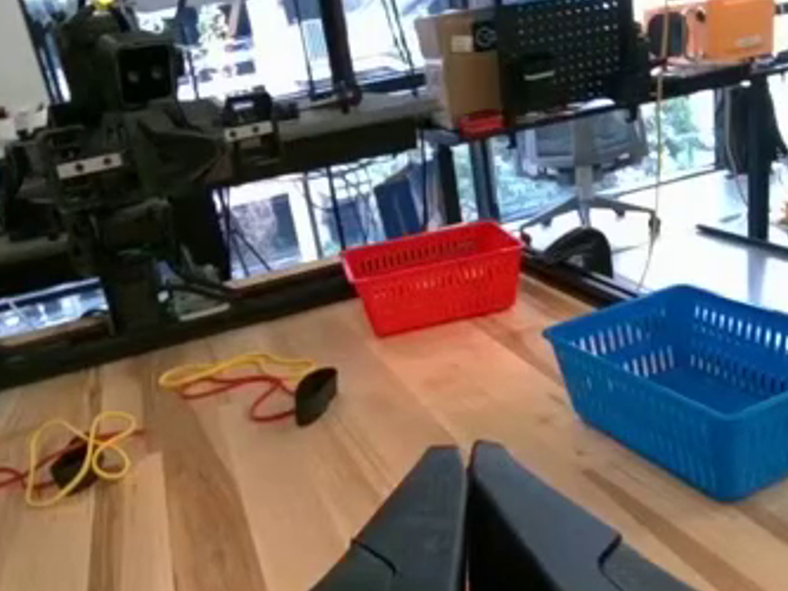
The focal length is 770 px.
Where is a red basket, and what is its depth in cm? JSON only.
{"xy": [434, 277], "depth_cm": 64.6}
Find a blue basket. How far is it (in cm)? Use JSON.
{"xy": [718, 381], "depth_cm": 47.8}
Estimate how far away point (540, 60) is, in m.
2.301
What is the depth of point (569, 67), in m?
2.338
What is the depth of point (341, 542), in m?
0.399
